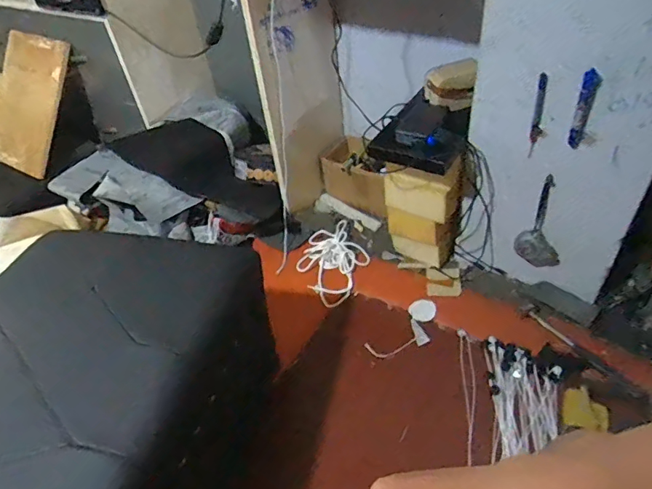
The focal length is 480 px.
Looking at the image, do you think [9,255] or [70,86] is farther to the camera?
[70,86]

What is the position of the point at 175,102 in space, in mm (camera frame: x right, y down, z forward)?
(-448, -424, 1417)

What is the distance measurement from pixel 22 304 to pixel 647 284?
1275 mm

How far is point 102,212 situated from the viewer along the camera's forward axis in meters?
1.389

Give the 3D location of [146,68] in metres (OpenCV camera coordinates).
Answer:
(-0.504, -0.494, 1.334)

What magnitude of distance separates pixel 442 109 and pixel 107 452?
2.978 feet

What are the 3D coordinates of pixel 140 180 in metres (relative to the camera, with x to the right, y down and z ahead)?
(-0.460, -0.158, 1.180)

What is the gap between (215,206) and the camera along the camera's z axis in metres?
1.217

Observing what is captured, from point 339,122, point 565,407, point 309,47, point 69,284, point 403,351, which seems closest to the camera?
point 69,284

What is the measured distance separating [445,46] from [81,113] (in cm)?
117.3

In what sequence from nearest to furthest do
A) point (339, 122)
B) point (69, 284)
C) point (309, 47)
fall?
point (69, 284), point (309, 47), point (339, 122)

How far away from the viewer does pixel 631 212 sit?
110.4 cm

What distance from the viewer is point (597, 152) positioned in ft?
3.170

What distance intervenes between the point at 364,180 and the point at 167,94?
2.130 ft

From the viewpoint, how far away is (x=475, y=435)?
0.870 m

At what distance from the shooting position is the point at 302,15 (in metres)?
1.138

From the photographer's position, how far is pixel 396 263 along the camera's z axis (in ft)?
4.087

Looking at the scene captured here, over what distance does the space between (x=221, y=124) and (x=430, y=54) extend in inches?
24.80

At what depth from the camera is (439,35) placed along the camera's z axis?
1.081 metres

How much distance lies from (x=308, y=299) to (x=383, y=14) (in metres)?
0.718

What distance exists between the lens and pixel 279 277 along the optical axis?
3.923 feet

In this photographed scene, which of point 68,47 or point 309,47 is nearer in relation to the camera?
point 309,47

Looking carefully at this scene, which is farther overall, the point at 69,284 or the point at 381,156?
the point at 381,156
